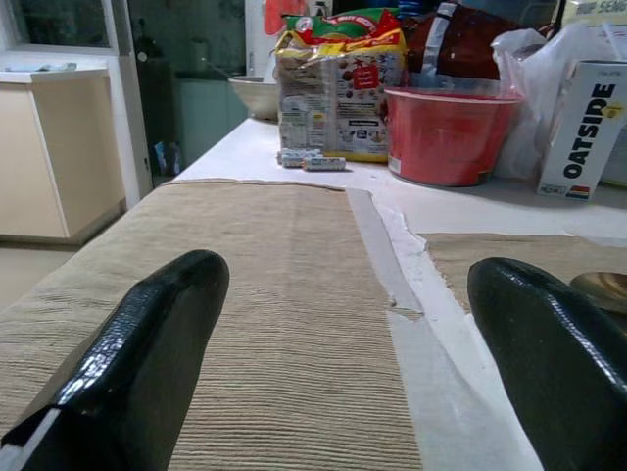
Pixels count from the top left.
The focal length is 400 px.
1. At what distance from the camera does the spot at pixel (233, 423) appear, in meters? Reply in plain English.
The distance from the camera to the spot at pixel (233, 423) is 0.131 m.
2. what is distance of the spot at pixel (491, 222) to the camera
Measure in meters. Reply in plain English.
The depth of the spot at pixel (491, 222) is 0.312 m.
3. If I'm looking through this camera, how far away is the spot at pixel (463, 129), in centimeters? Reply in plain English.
From the viewpoint of this photo, the spot at pixel (463, 129) is 35.9 cm away.
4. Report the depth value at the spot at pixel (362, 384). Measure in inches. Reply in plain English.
Seen from the camera, the spot at pixel (362, 384) lies at a depth of 5.9 in.
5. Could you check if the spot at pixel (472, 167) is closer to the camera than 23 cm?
No
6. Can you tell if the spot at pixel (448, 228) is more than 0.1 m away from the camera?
Yes
